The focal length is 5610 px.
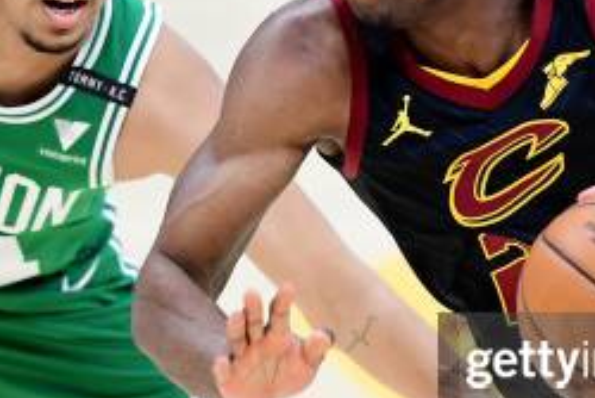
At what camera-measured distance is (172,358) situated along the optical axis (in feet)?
31.6

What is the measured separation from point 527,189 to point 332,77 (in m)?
0.43

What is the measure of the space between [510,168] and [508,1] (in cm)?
30

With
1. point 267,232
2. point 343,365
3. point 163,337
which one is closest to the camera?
point 163,337

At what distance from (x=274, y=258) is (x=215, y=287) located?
1.75 m

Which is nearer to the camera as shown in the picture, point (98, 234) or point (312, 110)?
point (312, 110)

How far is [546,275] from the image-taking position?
9.20 m

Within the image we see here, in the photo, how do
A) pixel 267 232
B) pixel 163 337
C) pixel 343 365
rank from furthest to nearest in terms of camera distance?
pixel 343 365, pixel 267 232, pixel 163 337

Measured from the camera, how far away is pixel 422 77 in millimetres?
10032

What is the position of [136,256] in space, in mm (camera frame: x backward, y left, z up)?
(-18750, 537, -191)

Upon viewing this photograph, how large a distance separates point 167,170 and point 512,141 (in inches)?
85.1

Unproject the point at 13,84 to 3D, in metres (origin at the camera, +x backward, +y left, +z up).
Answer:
(-11.98, 0.61, 0.24)

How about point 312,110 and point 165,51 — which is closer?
point 312,110

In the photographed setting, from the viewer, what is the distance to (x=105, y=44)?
39.2 ft

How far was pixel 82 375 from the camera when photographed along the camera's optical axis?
1229cm

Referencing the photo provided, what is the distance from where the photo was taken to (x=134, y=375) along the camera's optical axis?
40.6 ft

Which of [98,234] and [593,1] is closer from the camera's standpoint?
[593,1]

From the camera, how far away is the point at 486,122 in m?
10.0

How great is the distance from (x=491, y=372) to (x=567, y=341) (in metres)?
1.32

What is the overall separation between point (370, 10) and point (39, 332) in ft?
8.87

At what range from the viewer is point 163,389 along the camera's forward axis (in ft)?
40.8

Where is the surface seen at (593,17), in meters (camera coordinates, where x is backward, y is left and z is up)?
(-9.97, -0.53, 0.32)

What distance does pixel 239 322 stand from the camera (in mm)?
9007
